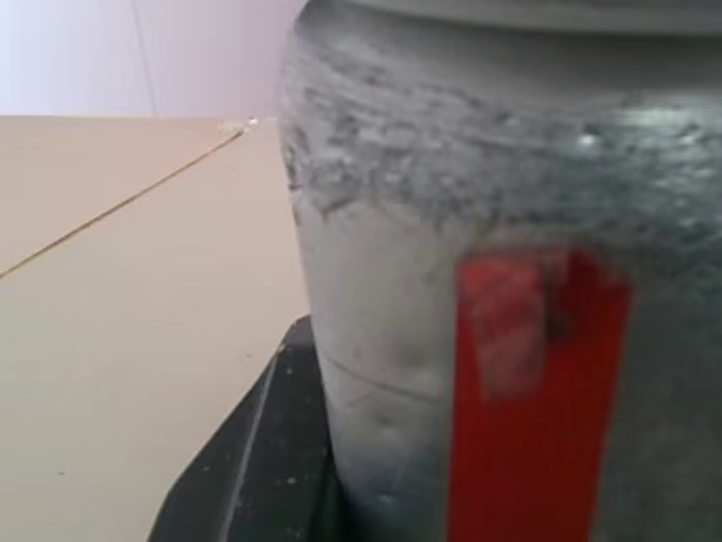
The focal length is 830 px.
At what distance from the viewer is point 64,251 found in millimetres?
454

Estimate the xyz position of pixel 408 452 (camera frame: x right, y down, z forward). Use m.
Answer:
(0.003, 0.013, 0.058)

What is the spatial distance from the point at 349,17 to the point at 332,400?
2.8cm

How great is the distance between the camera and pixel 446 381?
0.055m

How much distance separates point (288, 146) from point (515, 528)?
32 millimetres

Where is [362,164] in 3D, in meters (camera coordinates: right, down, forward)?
(0.000, -0.007, 0.056)

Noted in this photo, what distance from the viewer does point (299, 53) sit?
0.061 m

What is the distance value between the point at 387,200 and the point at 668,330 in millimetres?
20

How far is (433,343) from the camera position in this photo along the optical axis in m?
0.055

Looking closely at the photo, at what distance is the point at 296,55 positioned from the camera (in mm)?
61

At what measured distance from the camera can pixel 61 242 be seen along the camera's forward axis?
0.466m

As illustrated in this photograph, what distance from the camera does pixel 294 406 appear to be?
7.1 centimetres

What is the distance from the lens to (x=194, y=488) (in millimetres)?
66

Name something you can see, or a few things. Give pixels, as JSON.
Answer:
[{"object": "frosted red-striped jar", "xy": [588, 395]}]
